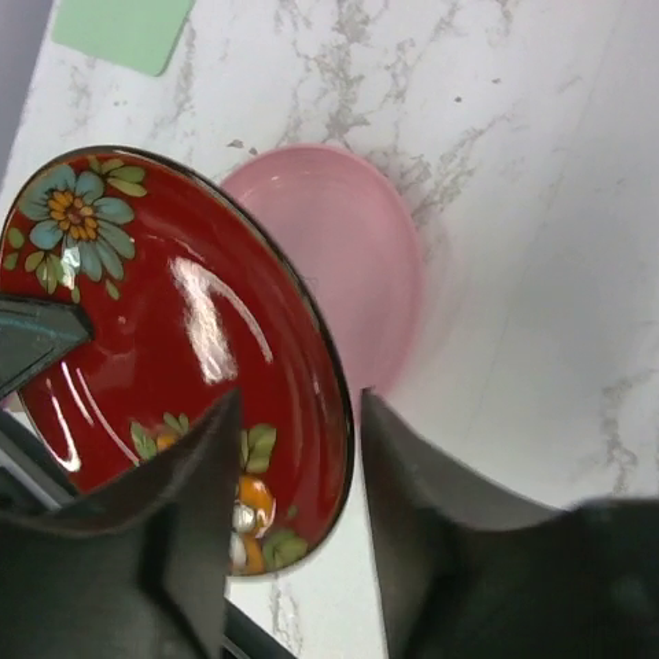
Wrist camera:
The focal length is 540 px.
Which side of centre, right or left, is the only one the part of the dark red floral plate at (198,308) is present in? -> left
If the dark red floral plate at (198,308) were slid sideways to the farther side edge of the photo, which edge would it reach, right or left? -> right
